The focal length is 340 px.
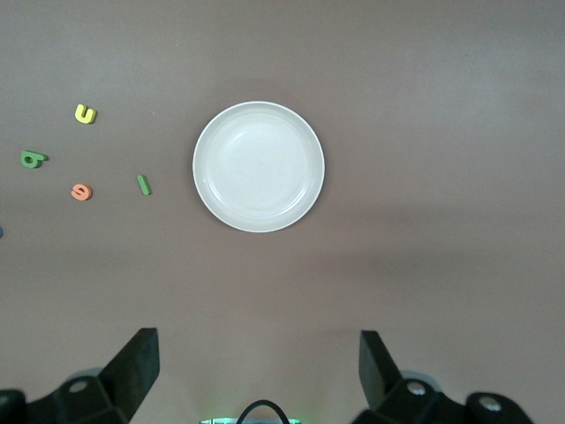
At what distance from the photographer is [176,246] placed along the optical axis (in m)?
0.566

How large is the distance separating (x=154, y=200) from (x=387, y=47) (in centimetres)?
42.9

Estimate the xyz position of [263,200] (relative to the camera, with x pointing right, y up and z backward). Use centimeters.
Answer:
(-3.4, 2.0, -55.0)

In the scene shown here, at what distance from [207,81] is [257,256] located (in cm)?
28.6

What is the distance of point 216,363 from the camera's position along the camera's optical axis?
24.56 inches

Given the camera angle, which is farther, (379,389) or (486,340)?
(486,340)

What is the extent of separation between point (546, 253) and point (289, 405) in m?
0.549

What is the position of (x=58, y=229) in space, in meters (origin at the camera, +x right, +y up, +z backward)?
(-0.366, -0.026, -0.548)

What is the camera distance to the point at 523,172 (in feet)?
1.854

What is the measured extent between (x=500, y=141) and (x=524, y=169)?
0.067m

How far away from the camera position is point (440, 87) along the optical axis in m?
0.525

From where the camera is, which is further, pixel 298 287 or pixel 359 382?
pixel 359 382

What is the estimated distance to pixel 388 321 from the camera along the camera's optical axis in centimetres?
61.8

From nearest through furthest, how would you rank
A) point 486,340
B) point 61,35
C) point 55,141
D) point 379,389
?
point 379,389 → point 61,35 → point 55,141 → point 486,340

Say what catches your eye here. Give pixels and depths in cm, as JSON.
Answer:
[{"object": "beige plate", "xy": [258, 165], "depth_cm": 53.6}]

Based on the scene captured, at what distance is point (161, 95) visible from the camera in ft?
1.663

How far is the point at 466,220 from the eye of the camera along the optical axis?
580 millimetres

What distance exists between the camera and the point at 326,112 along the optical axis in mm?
525
